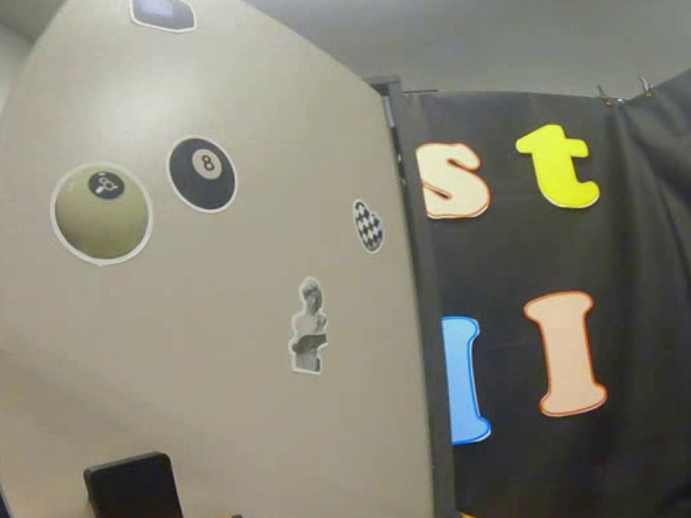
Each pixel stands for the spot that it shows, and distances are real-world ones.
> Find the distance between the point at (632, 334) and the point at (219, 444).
0.977 m
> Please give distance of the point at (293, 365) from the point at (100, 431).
0.125 m
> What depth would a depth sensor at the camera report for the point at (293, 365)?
0.234 m
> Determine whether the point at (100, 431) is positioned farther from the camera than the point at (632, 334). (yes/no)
no
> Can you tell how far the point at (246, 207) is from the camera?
0.234 m
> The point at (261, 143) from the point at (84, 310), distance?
0.167 m
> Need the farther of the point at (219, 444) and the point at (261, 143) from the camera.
the point at (261, 143)
